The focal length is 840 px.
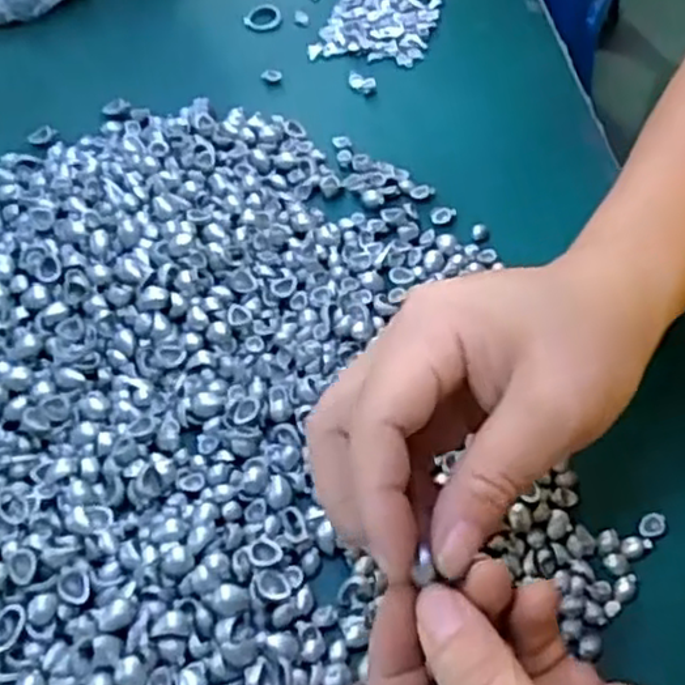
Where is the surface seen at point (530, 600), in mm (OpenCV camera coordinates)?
(53, 70, 241)

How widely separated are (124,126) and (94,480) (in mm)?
196

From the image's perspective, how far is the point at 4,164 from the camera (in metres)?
0.442

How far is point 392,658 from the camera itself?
9.70 inches

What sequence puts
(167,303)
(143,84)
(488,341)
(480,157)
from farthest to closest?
(143,84) → (480,157) → (167,303) → (488,341)

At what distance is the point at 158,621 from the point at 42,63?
1.089 ft

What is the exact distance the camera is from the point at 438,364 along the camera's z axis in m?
0.239

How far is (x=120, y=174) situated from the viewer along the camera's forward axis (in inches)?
16.15

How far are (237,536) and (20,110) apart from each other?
0.285m

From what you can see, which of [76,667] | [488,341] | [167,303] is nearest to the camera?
[488,341]

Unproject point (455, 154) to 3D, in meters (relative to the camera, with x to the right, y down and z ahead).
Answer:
(0.058, -0.097, 0.419)

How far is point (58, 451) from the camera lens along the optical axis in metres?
0.352

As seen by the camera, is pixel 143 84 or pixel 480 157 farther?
pixel 143 84

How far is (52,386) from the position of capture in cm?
36.2

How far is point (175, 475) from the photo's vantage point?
339 mm

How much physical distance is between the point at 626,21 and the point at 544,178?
3.970ft

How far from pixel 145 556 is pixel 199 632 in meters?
0.036

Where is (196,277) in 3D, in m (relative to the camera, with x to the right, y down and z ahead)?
(-0.063, -0.030, 0.374)

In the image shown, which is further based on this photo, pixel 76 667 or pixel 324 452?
pixel 76 667

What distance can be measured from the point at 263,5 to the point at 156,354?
24.9 centimetres

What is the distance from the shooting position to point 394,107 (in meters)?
0.442

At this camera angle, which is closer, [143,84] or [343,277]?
[343,277]

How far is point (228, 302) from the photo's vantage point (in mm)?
374
